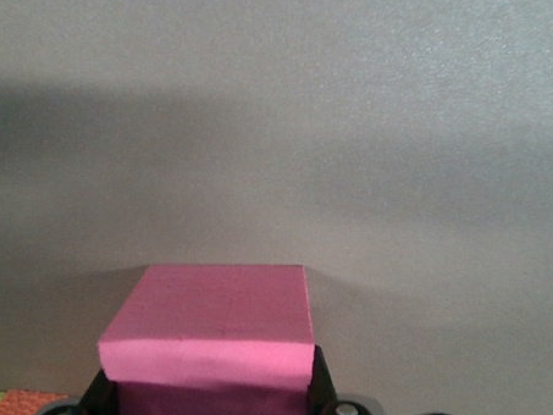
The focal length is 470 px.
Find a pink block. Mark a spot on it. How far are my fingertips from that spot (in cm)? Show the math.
Where the fingertips would meet: pixel (217, 365), depth: about 16.4 cm
Pink block: pixel (205, 349), depth: about 12.4 cm
Forward = object depth - fingertip depth = 12.4 - 16.4 = -4.0 cm
Right of the fingertips: about 0.0 cm
Down from the fingertips: about -1.9 cm
Total distance = sqrt(forward^2 + right^2 + down^2) = sqrt((-4.0)^2 + 0.0^2 + (-1.9)^2) = 4.4 cm
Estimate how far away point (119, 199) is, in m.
0.176
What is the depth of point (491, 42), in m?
0.161
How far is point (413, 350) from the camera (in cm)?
18.7
